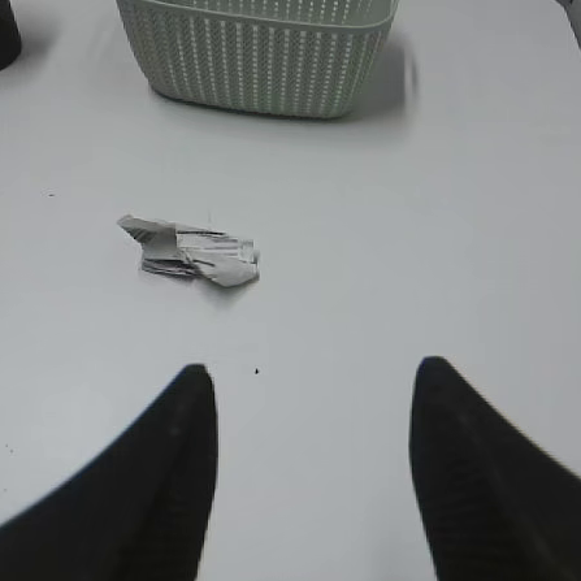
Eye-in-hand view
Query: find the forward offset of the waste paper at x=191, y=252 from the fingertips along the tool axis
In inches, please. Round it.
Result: Around 11 in.
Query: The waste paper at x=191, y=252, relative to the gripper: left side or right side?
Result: Left.
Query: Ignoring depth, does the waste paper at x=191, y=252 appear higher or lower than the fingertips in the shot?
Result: Higher.
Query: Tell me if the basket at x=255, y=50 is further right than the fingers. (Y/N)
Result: N.
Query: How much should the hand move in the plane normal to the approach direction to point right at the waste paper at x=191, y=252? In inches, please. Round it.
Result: 3 in to the left and 3 in down.
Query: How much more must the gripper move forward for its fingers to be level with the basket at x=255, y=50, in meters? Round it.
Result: Around 0.37 m.
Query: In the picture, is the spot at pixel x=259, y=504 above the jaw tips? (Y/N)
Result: N.
